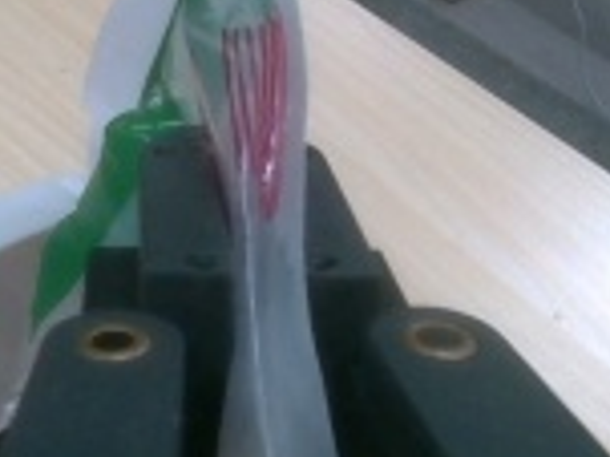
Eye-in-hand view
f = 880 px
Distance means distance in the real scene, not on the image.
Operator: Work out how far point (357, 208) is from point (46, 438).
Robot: 37.7 centimeters
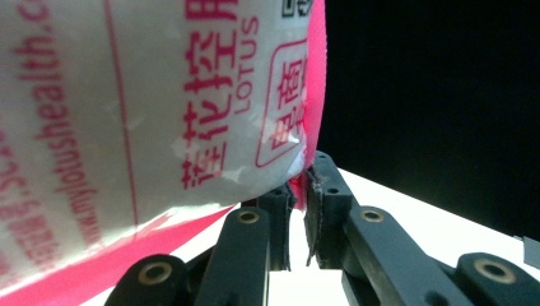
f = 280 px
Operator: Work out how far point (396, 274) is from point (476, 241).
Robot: 24.9 centimeters
